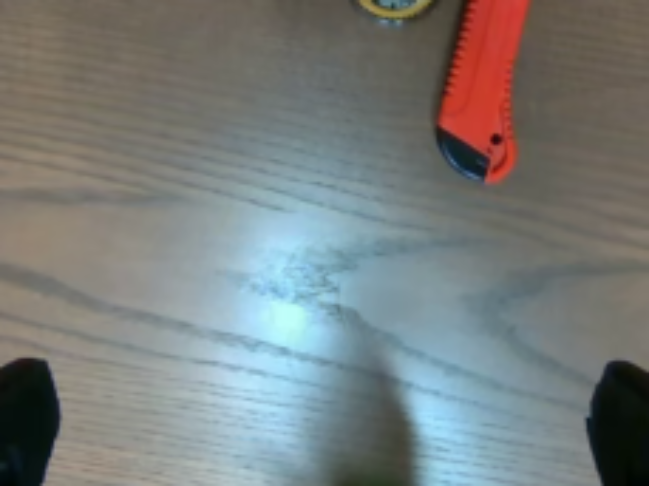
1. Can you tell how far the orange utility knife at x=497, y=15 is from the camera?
approximately 9.8 in
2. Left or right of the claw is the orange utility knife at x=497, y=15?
right
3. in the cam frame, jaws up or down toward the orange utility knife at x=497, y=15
up
